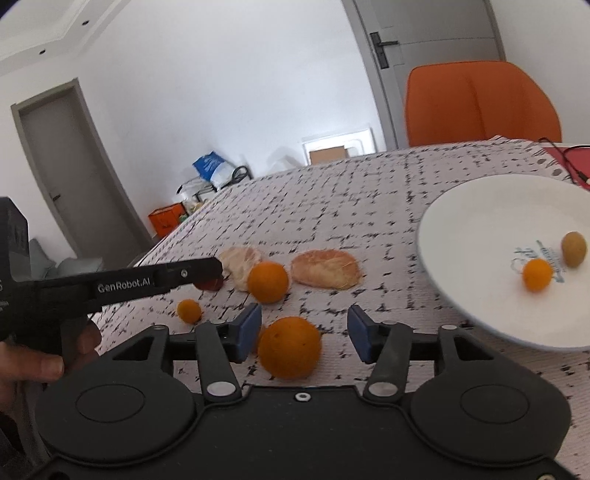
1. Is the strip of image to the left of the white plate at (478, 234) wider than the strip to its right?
yes
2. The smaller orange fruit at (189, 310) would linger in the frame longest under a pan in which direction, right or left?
left
